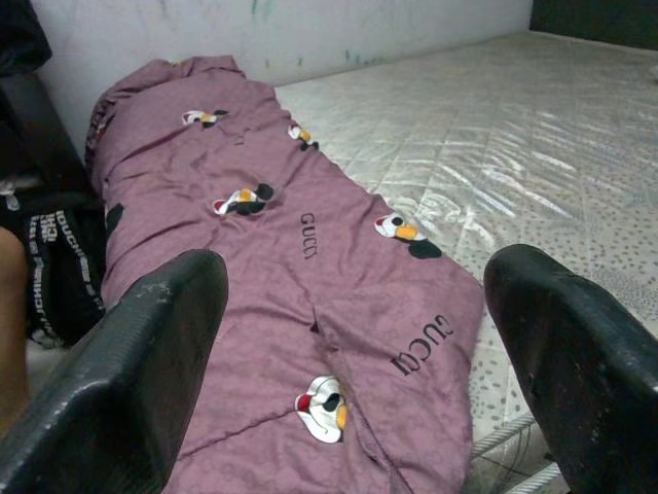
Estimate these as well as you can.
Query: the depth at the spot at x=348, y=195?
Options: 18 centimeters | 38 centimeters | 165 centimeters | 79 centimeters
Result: 79 centimeters
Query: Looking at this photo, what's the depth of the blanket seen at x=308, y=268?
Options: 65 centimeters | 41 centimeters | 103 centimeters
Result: 65 centimeters
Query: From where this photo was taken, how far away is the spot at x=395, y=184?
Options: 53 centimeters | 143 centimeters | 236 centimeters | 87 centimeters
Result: 87 centimeters
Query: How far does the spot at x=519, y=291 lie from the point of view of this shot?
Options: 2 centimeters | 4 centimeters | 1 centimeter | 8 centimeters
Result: 8 centimeters
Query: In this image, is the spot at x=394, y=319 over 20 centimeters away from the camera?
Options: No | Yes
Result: Yes
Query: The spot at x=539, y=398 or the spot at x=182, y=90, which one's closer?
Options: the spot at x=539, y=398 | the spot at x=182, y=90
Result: the spot at x=539, y=398
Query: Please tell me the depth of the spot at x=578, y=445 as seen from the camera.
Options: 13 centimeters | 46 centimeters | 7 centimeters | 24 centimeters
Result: 7 centimeters
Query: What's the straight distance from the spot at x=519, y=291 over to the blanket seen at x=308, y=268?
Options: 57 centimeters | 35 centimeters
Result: 57 centimeters
